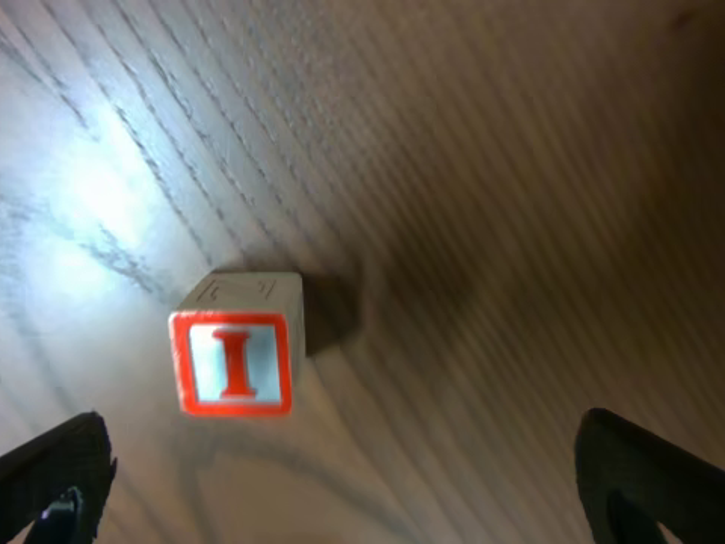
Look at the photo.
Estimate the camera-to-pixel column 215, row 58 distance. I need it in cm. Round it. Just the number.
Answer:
13
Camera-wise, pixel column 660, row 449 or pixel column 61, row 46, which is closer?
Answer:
pixel column 660, row 449
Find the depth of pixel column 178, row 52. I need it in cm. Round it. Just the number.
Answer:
13
